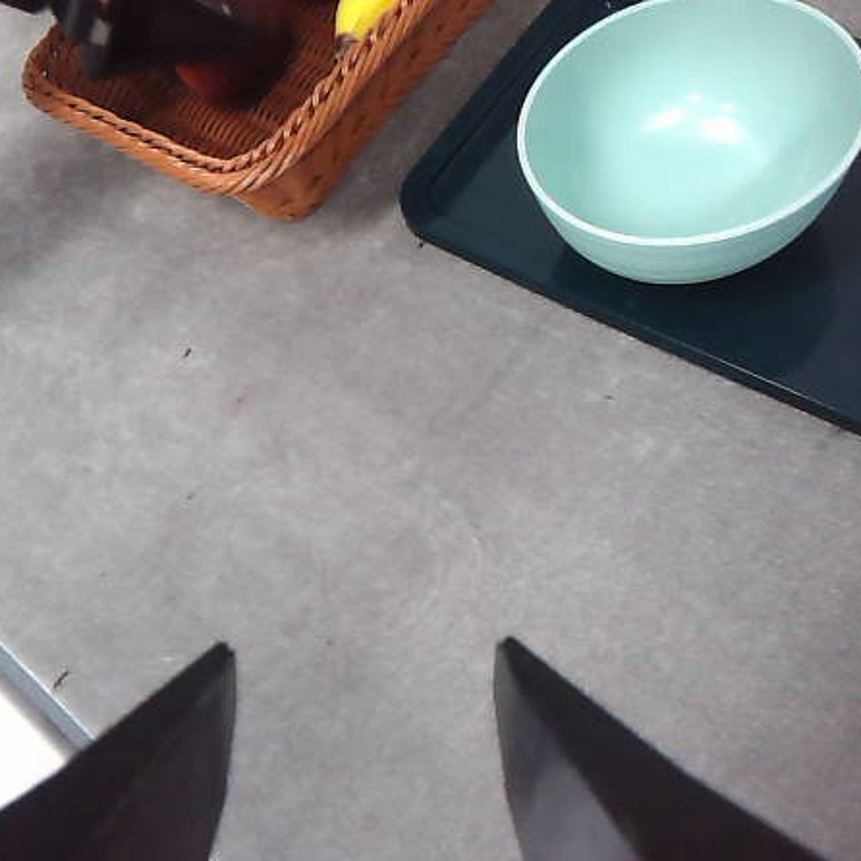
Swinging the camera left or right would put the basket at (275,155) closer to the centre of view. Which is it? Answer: left
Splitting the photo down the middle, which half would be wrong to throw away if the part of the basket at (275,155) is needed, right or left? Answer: left
